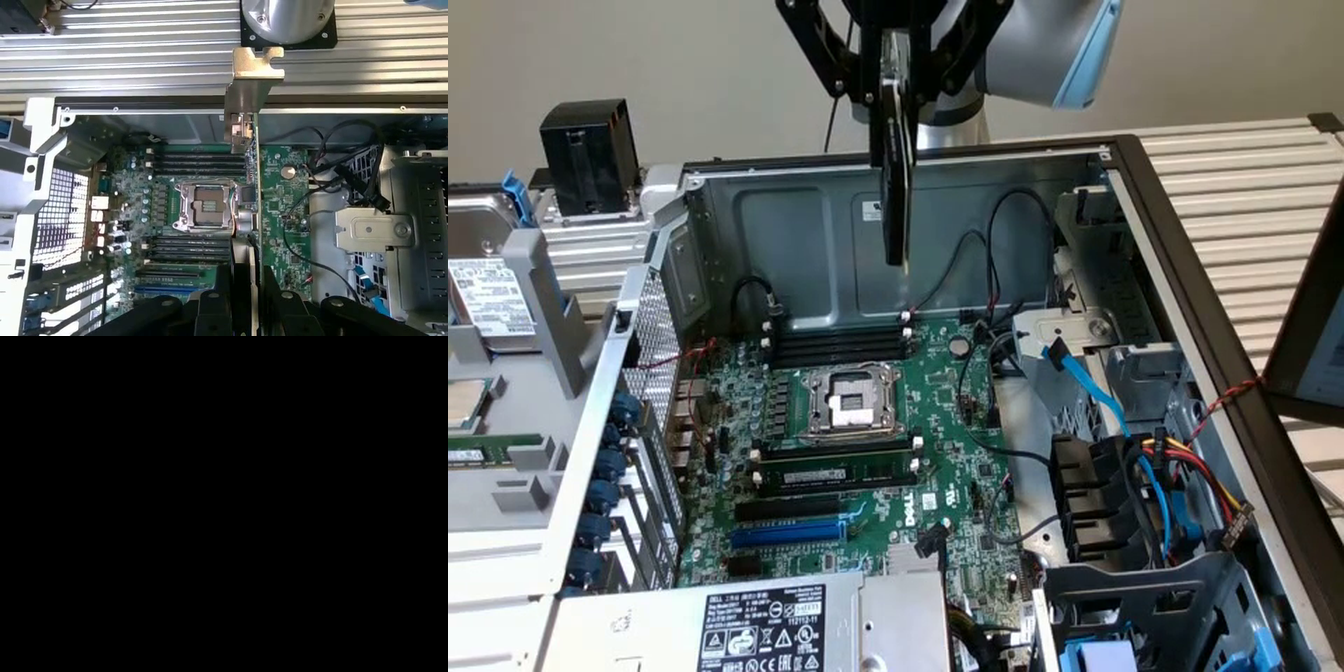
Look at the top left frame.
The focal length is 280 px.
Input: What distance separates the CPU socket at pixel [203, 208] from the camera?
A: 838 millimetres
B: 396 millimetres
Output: B
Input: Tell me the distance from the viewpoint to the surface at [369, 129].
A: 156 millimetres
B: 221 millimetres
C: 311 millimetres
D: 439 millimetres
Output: C
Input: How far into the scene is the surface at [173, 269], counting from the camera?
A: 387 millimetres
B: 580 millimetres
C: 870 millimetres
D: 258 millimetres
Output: A
